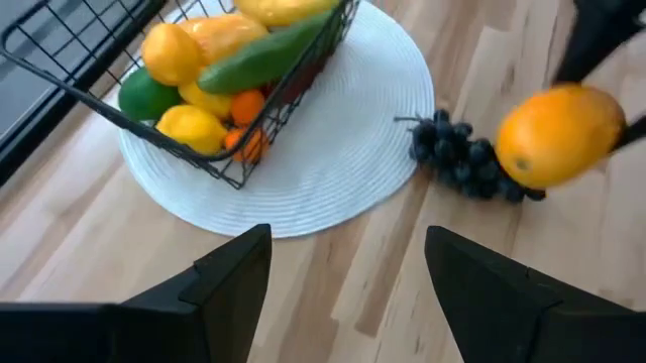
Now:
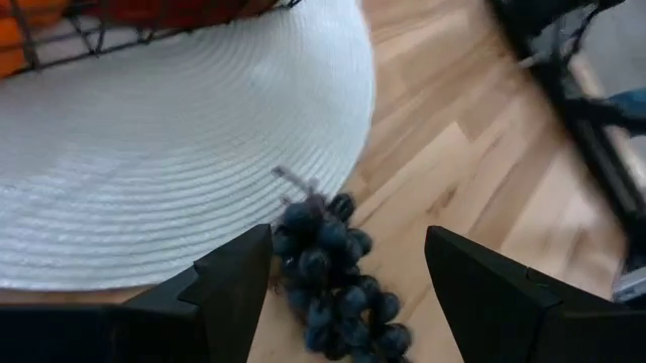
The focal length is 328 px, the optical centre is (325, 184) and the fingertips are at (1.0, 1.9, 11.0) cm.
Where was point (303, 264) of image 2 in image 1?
[438, 150]
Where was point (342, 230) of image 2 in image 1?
[448, 126]
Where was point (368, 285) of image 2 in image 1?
[480, 142]
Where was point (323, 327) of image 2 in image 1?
[470, 178]
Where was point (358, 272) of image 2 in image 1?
[471, 141]
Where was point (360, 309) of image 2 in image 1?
[483, 155]
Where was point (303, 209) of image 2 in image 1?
[420, 128]
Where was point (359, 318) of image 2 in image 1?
[486, 161]
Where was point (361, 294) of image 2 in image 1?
[479, 147]
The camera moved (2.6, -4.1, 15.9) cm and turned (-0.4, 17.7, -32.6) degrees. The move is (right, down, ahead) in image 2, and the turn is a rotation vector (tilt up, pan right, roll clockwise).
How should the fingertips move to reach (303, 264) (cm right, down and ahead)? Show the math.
Same point in image 1: (438, 150)
Lens distortion: small
Without the rotation = (438, 150) rotated by (0.4, -17.7, 32.6) degrees = (339, 185)
Parallax in y = 185 - 264 = -79 px
Pixels from centre = 185 - 184 = 1 px
Depth = (focal length · move down - pixels from centre · move ahead) / parallax = (328 · (-4.1) - 1 · 15.9) / (-79) = (-1344.8 - 15.9) / (-79) = -1360.7 / (-79) = 17.2 cm
Right of the camera = (x - centre x) · depth / focal length = (303 - 325) · 17.2 / 328 = -1.2 cm
Down from the camera = (y - centre y) · depth / focal length = (264 - 184) · 17.2 / 328 = 4.2 cm
Offset = (right, down, depth) - fingertips = (-1.2, 4.2, 17.2) - (1.0, 1.9, 11.0) = (-2.2, 2.3, 6.2) cm
Between the fingers? no
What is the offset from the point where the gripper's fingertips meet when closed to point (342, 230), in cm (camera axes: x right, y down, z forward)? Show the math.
Same point in image 1: (448, 126)
Lens distortion: small
Without the rotation = (448, 126) rotated by (0.4, -17.7, 32.6) degrees = (358, 171)
Parallax in y = 171 - 230 = -59 px
Pixels from centre = 171 - 184 = -13 px
Depth = (focal length · move down - pixels from centre · move ahead) / parallax = (328 · (-4.1) - (-13) · 15.9) / (-59) = (-1344.8 - (-206.7)) / (-59) = -1138.1 / (-59) = 19.3 cm
Right of the camera = (x - centre x) · depth / focal length = (342 - 325) · 19.3 / 328 = 1.0 cm
Down from the camera = (y - centre y) · depth / focal length = (230 - 184) · 19.3 / 328 = 2.7 cm
Offset = (right, down, depth) - fingertips = (1.0, 2.7, 19.3) - (1.0, 1.9, 11.0) = (0.0, 0.8, 8.3) cm
Between the fingers? no
